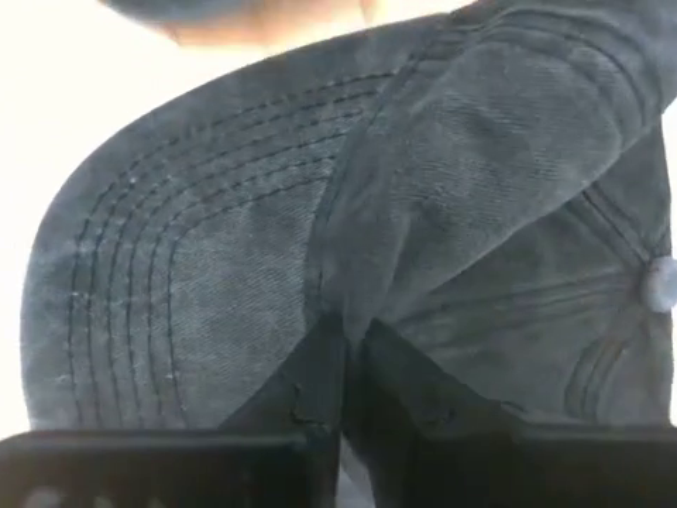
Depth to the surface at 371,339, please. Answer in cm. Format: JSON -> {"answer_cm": 9.1}
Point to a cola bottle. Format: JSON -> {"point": null}
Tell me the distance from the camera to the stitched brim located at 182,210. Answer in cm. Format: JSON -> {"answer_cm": 10.9}
